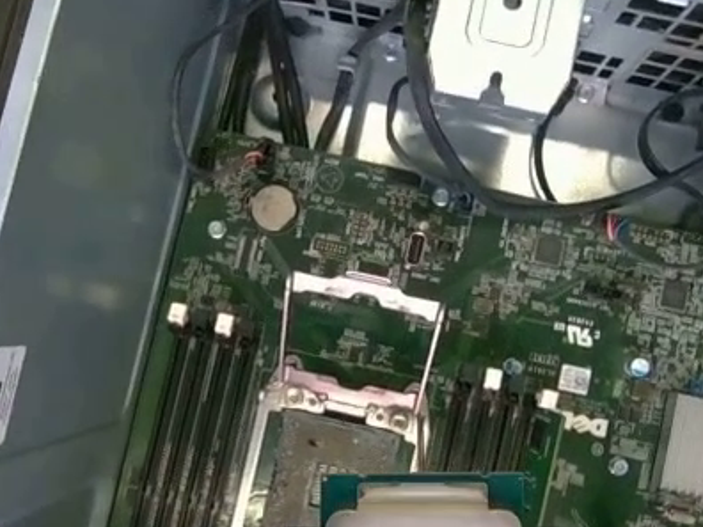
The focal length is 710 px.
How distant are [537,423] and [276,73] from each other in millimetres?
195

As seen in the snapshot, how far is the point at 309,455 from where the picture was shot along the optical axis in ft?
0.99

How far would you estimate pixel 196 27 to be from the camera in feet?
0.96

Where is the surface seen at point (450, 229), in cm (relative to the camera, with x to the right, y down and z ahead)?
(4.4, -1.5, 31.1)

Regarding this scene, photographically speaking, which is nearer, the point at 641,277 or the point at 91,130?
the point at 91,130

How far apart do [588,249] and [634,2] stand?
0.342 feet

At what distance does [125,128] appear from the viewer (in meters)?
0.24

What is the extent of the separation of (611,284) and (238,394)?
0.557 ft

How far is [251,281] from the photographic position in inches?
12.38

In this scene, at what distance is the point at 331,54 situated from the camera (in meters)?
0.34

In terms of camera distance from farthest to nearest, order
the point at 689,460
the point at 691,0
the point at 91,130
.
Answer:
the point at 689,460, the point at 691,0, the point at 91,130

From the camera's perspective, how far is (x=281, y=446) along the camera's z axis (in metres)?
0.30

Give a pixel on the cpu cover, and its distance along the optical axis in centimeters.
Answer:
(363, 323), 30.9 centimeters

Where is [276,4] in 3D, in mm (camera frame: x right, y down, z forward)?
(-34, -118, 325)

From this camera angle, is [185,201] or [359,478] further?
[185,201]

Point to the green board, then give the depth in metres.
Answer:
(620, 293), 0.301 metres

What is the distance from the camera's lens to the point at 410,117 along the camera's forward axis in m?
0.33

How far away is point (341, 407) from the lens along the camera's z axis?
29.9 centimetres

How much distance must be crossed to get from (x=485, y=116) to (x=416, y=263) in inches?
3.29
